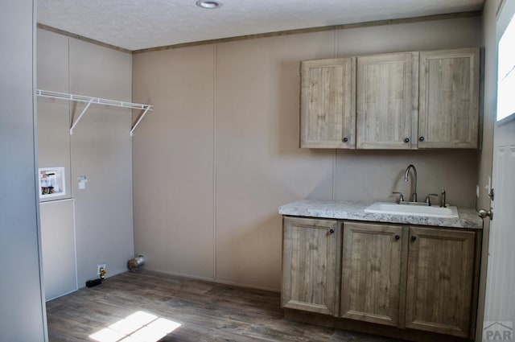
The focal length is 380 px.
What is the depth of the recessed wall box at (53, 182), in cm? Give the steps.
Edge pixels: (51, 167), (51, 197)
True span ~ 27.6 cm
Apparent span = 197 - 167 = 30 px
Depth = focal length * true span / apparent span = 380 * 27.6 / 30 = 349.6 cm
